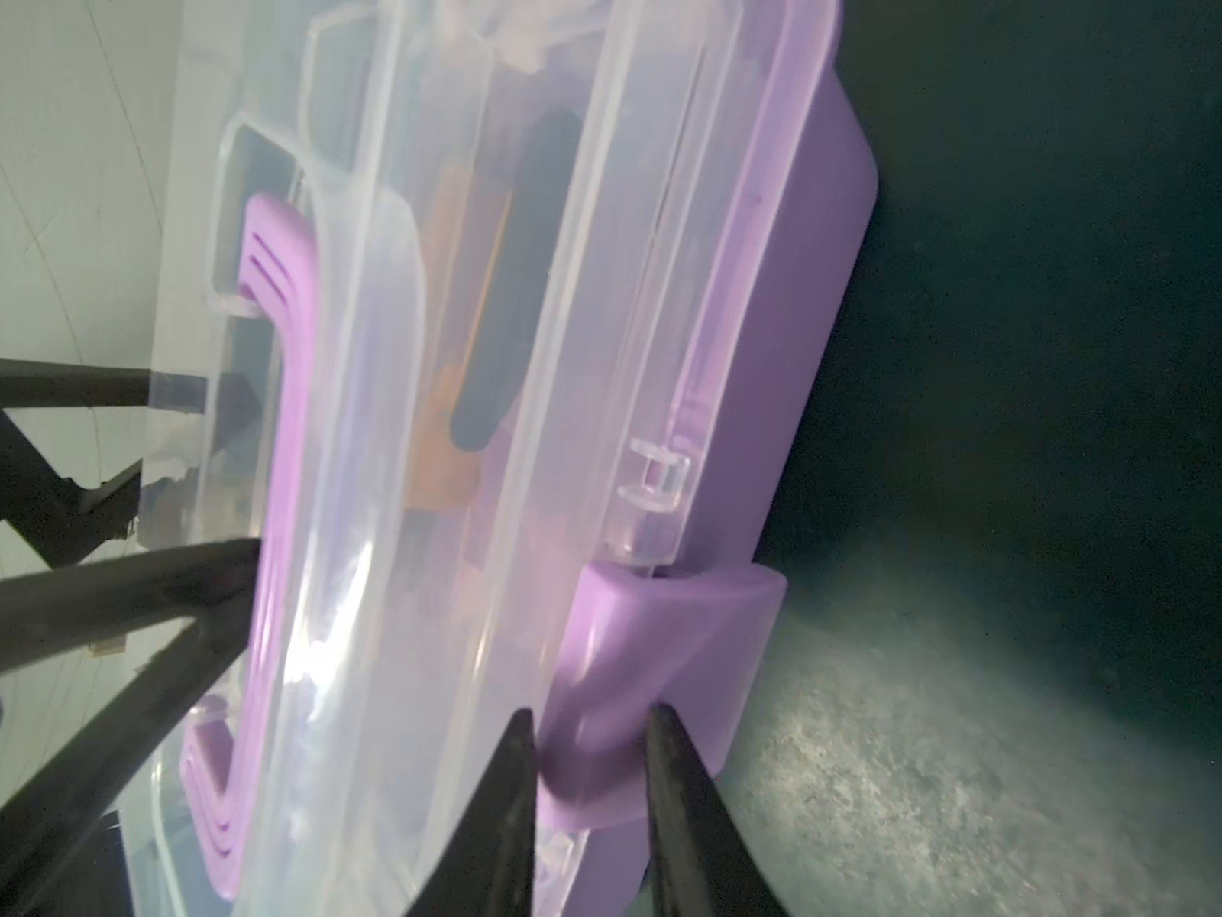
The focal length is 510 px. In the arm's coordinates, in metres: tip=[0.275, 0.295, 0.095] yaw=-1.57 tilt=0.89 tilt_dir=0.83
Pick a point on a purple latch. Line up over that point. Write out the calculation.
Purple latch: at (660, 635)
Spot straight below the gripper: (572, 747)
Offset right in the picture ≈ 0.012 m
Offset up in the picture ≈ 0.019 m
Picture right, in the arm's axes = (cos(yaw), sin(yaw)) = (cos(-1.57), sin(-1.57)) = (0.001, -1.000)
Picture up, in the arm's axes = (-sin(yaw), cos(yaw)) = (1.000, 0.001)
Move = offset right × picture right + offset up × picture up = 0.012 × (0.001, -1.000) + 0.019 × (1.000, 0.001) = (0.019, -0.012) m
Target = tip + move = (0.275, 0.295) + (0.019, -0.012) = (0.294, 0.283) m
Distance to move = √(0.019² + (-0.012)²) = 0.022 m
Lined up already (within 0.02 m)? 0.022 ≥ 0.02, so no
